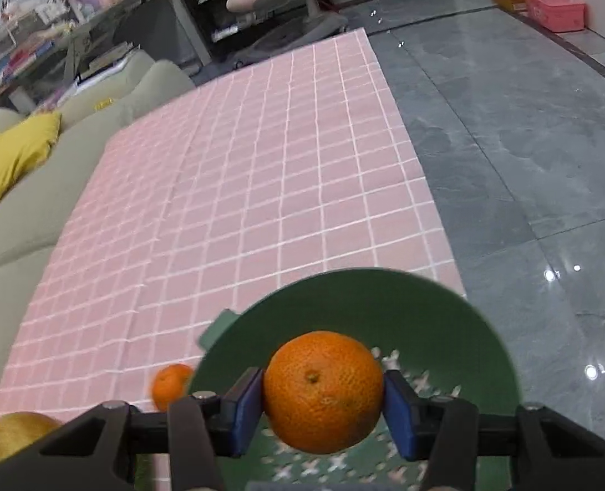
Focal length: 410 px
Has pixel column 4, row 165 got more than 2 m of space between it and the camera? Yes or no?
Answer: no
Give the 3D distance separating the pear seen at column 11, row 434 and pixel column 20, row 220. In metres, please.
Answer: 0.931 m
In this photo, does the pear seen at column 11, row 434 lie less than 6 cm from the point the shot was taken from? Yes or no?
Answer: no
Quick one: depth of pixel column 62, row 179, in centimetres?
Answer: 90.6 cm
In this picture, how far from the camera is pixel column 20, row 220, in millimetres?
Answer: 859 mm
